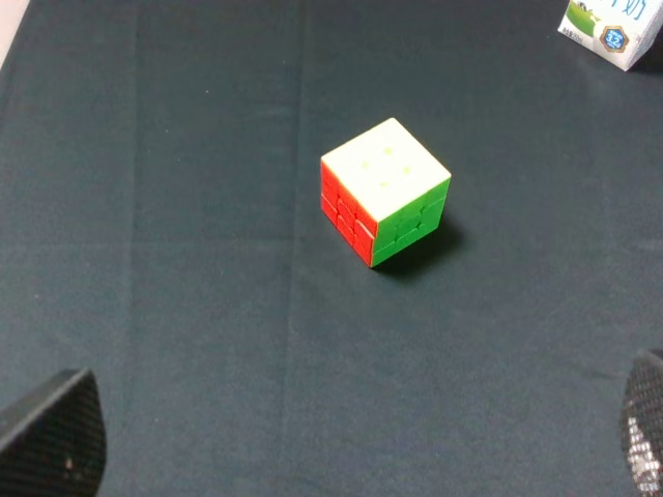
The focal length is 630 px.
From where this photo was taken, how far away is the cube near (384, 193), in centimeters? 36 centimeters
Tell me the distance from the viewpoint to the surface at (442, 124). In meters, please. 0.46 meters
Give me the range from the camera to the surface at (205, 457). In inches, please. 13 inches
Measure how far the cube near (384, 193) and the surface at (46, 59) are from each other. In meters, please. 0.30 meters
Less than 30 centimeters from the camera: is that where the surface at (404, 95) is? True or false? false
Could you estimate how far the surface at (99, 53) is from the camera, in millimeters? 489 millimeters
